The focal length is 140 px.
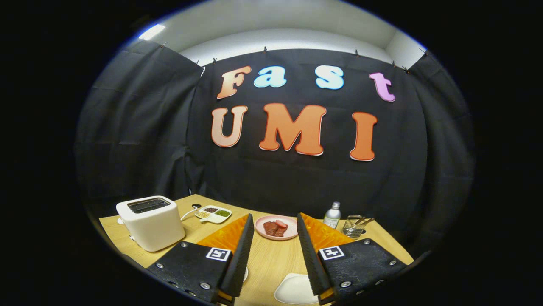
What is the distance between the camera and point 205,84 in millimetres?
988

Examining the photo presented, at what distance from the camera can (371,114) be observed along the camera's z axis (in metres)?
0.636

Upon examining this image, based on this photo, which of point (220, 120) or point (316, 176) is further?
point (220, 120)

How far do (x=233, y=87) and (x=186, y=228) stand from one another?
1.053 meters

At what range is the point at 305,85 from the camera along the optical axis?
74.5 centimetres

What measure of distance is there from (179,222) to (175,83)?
121.6cm

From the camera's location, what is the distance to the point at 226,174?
91.8 cm

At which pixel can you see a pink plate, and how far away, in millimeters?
(278, 228), 494 millimeters

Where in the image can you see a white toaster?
(152, 222)

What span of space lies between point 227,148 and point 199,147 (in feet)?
0.983

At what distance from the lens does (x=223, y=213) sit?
0.584 metres

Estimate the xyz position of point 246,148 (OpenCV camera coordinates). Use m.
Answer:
(-0.182, -0.075, 0.862)

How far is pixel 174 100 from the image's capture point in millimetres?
830

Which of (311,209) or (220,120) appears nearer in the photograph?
(311,209)

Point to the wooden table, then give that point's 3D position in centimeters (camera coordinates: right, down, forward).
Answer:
[272, 259], at (-0.9, 35.3, 31.9)

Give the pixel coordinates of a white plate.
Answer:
(295, 289)

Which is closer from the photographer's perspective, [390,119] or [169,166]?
[390,119]

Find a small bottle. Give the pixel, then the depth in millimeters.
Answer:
(332, 215), 414 millimeters

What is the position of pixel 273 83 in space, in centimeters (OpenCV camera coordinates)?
(-1.2, -57.0, 80.6)

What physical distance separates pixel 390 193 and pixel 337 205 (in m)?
0.499

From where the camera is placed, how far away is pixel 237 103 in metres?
0.881

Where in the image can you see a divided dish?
(214, 213)

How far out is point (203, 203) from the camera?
0.679 meters
